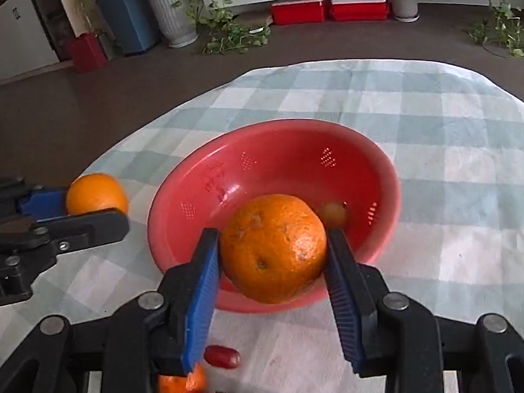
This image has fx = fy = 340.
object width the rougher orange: 3.5 cm.
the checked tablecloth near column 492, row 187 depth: 27.3 cm.
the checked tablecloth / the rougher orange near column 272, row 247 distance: 27.1 cm.
